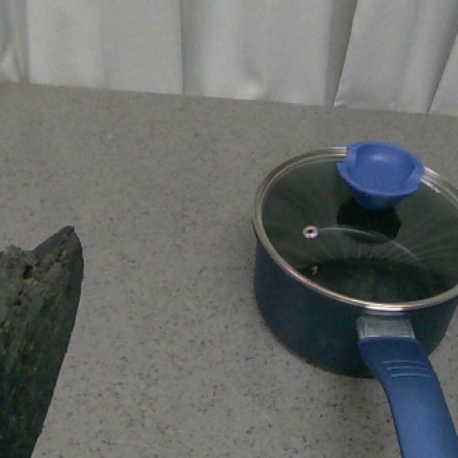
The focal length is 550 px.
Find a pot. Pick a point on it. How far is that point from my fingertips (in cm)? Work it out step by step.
Where the fingertips would meet: pixel (312, 247), depth ≈ 10.2 cm
Pot: pixel (317, 282), depth ≈ 34.9 cm
Ahead = object depth − fingertip depth = 34.9 − 10.2 = 24.7 cm
Right of the fingertips ≈ 2.8 cm
Down from the fingertips ≈ 6.7 cm
Straight-line distance = √(ahead² + right² + down²) = √(24.7² + 2.8² + 6.7²) = 25.7 cm
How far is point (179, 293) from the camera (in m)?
0.442
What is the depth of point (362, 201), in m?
0.374
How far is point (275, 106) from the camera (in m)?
0.711
